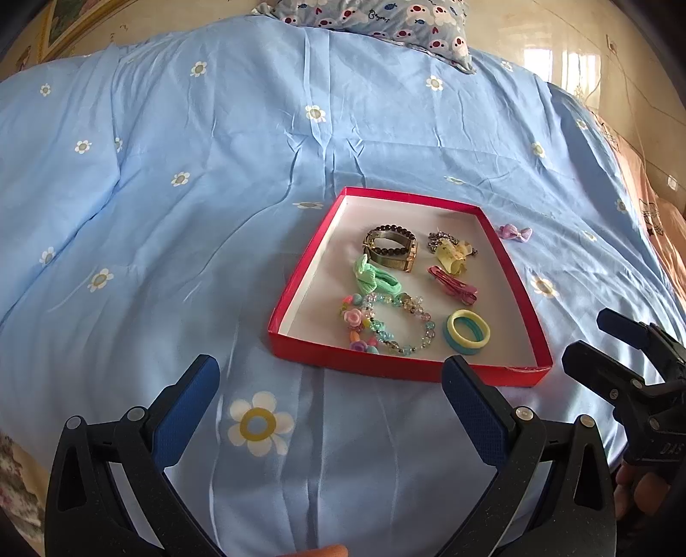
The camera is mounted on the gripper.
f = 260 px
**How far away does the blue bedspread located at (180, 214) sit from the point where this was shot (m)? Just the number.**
0.379

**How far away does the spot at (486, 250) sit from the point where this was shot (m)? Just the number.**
0.293

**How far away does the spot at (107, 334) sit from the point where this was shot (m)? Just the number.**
0.203

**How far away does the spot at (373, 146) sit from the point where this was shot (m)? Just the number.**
0.512

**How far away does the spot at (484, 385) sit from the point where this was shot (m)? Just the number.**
0.078

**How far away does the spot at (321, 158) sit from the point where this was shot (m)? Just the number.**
0.507

